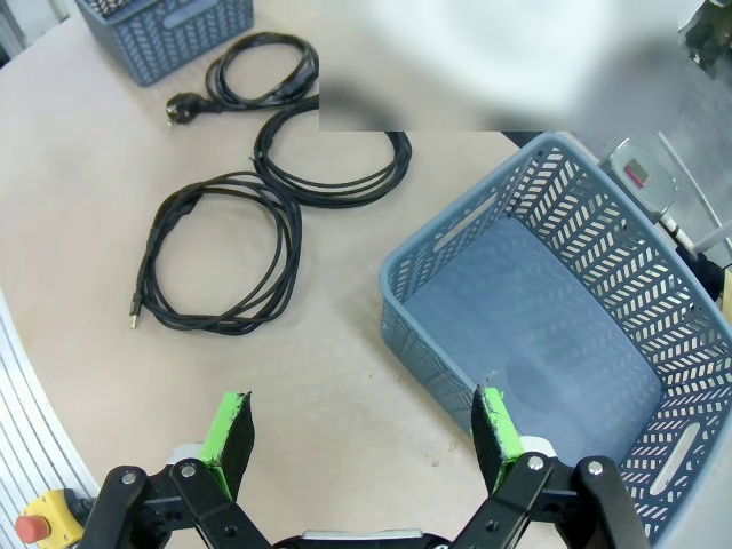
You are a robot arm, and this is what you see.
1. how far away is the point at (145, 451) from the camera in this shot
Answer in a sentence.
The point at (145, 451) is at a depth of 324 mm.
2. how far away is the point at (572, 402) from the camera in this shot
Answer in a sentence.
The point at (572, 402) is at a depth of 366 mm.
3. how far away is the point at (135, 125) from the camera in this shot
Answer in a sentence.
The point at (135, 125) is at a depth of 448 mm.
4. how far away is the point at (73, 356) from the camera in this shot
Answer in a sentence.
The point at (73, 356) is at a depth of 346 mm.
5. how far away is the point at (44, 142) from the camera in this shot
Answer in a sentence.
The point at (44, 142) is at a depth of 435 mm.
